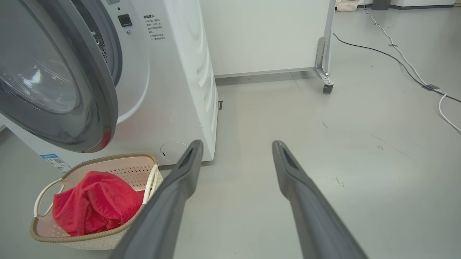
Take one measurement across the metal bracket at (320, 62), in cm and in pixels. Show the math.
Real size ~ 21.0 cm
Opposite edges: (318, 44), (324, 84)
Size in the image = sqrt((324 - 318)**2 + (84 - 44)**2) = 40 px
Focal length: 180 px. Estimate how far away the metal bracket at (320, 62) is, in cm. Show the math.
Depth = focal length * real size / size in the image = 180 * 21.0 / 40 = 94.5 cm
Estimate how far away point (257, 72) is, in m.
1.009
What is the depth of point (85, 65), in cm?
23.8
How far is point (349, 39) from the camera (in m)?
1.454
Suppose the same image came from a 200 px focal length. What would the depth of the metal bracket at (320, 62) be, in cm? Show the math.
Depth = focal length * real size / size in the image = 200 * 21.0 / 40 = 105.0 cm
